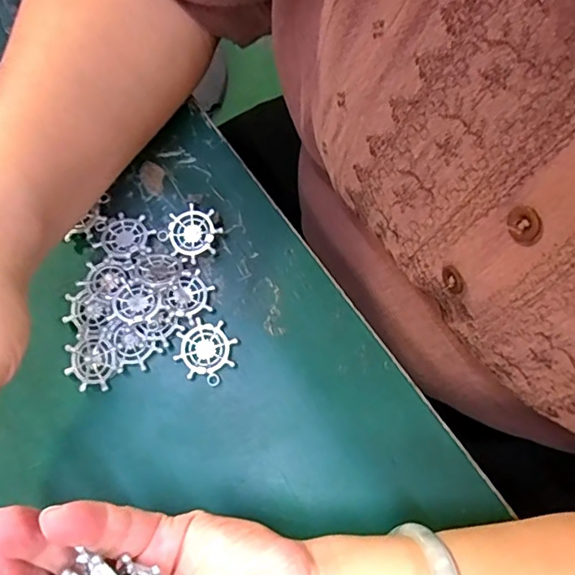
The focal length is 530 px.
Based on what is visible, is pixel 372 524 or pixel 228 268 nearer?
pixel 372 524

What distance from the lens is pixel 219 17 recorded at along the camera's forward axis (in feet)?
0.943

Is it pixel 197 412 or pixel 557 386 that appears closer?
pixel 557 386

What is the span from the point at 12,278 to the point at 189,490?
13.4 cm

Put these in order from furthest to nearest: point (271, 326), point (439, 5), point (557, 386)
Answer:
point (271, 326), point (557, 386), point (439, 5)

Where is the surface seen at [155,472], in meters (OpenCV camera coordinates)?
(-0.067, 0.094, 0.266)

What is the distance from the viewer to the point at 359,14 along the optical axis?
0.208 m

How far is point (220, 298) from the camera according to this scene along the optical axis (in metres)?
0.288

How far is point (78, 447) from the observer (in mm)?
268

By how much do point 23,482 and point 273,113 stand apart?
16.43 inches

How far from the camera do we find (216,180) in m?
0.307

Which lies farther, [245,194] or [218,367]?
[245,194]

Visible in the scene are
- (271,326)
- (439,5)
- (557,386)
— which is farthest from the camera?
(271,326)

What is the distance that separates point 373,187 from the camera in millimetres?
240

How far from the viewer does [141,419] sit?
273 millimetres

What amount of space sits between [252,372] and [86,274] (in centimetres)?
10.6

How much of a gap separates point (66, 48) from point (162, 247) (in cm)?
10.6

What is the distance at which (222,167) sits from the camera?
0.309 m

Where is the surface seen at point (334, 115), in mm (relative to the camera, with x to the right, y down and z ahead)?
(21, -78, 239)

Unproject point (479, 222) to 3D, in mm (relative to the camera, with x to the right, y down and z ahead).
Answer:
(75, -25, 204)

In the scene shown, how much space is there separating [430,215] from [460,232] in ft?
0.054

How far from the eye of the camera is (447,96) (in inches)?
7.72

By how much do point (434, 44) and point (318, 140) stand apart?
0.275ft
